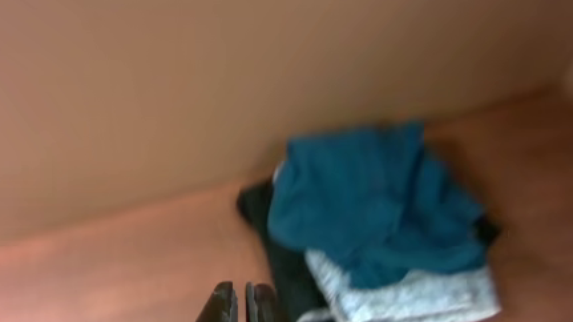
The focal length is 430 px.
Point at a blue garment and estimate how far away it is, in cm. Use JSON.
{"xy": [370, 204], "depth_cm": 52.5}
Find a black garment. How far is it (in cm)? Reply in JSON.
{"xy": [299, 296], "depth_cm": 55.5}
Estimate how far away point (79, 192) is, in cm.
68.8
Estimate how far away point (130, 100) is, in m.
0.550
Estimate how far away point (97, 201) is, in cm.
71.9
